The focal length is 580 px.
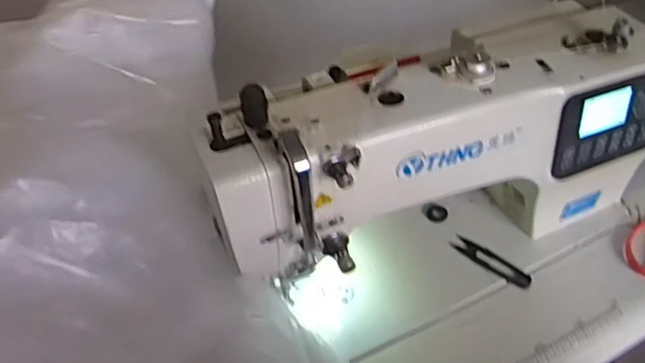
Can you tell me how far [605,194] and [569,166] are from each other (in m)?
0.180

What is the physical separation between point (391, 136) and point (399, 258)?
225 millimetres

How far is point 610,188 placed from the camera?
67.9 cm

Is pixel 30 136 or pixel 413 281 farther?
pixel 413 281

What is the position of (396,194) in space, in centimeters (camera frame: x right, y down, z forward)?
(6.6, 1.1, 49.3)

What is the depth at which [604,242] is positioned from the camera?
62.8 cm

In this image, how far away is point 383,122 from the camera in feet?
1.516

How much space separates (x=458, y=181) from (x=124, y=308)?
277 millimetres

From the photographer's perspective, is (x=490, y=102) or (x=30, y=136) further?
(x=30, y=136)

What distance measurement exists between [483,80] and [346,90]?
4.73 inches

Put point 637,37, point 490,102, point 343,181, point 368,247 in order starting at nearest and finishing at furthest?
point 343,181, point 490,102, point 637,37, point 368,247

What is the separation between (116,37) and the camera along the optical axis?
62.4 cm

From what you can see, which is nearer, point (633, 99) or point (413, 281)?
point (633, 99)

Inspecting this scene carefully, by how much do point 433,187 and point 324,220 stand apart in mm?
98

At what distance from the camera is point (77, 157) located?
532mm

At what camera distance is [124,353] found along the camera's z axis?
47.5 cm

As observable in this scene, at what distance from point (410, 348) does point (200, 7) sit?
17.16 inches

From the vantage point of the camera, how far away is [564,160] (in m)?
0.542

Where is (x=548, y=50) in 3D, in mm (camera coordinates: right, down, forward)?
(218, -126, 521)

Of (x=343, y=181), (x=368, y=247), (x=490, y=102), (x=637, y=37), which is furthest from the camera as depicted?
(x=368, y=247)

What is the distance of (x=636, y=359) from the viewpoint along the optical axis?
1.069m

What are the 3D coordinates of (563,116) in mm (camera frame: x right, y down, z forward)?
(225, -60, 506)

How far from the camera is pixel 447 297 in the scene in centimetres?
60.7
